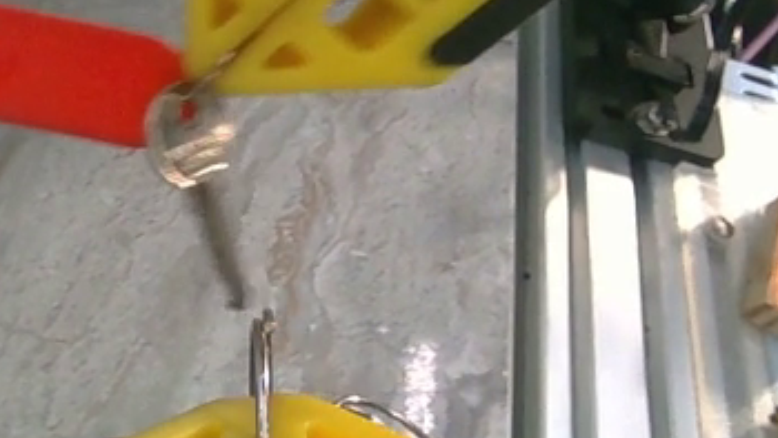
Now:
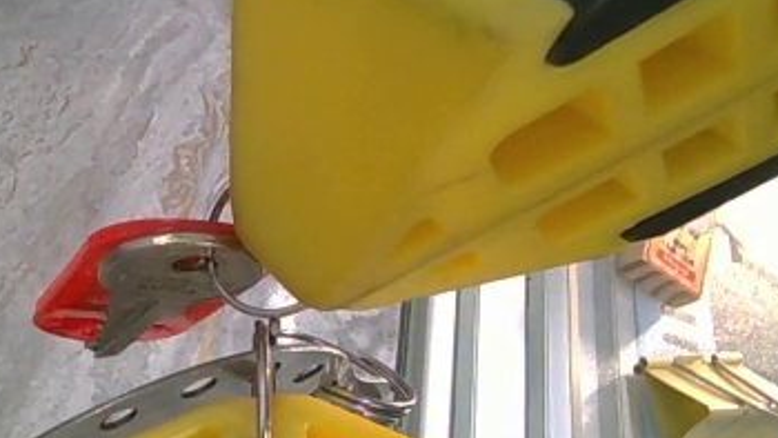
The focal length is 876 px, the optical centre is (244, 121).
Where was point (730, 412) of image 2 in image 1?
out of view
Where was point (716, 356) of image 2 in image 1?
out of view
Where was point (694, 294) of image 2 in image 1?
out of view
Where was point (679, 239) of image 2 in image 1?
out of view
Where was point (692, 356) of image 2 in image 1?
out of view
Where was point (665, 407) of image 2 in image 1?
out of view
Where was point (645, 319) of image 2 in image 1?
out of view
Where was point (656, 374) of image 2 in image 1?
out of view
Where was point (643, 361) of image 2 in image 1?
out of view
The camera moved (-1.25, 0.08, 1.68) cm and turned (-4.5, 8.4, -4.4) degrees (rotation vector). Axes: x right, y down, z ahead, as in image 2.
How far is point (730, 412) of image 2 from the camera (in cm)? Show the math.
Match in image 1: out of view, so can't triangulate
Depth ≈ 29.7 cm
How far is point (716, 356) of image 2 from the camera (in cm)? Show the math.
Match in image 1: out of view, so can't triangulate
Depth ≈ 33.2 cm
